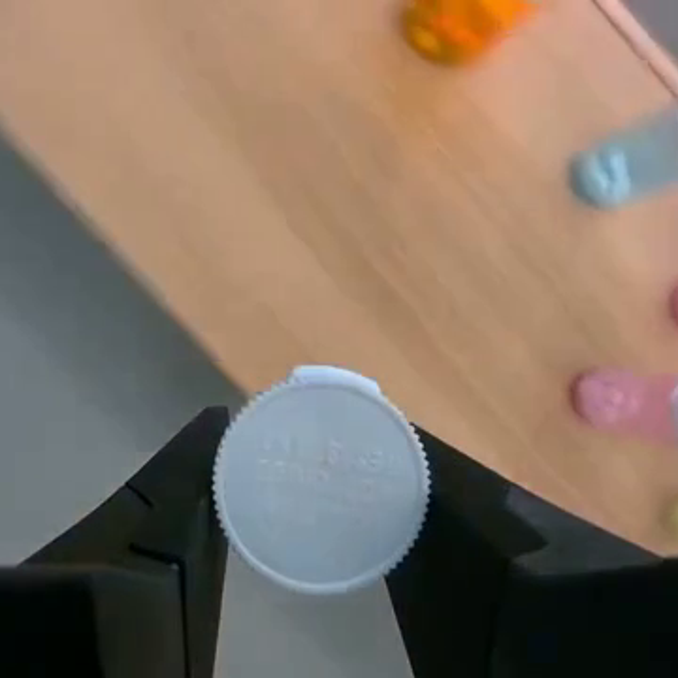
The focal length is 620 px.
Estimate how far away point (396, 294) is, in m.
0.23
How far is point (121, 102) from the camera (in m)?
0.23
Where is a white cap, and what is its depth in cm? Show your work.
Location: (321, 464)
Endpoints: (249, 403), (392, 566)
Size in the image = sqrt((392 - 249)**2 + (566 - 403)**2) = 217 px
Actual size ~ 2.6 cm
Depth = focal length * actual size / size in the image = 620 * 2.6 / 217 = 7.4 cm
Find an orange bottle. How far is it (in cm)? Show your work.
Location: (441, 34)
Endpoints: (405, 32), (507, 32)
Size in the image = 507 - 405 = 102 px
Actual size ~ 3.6 cm
Depth = focal length * actual size / size in the image = 620 * 3.6 / 102 = 21.9 cm
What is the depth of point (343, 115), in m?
0.23
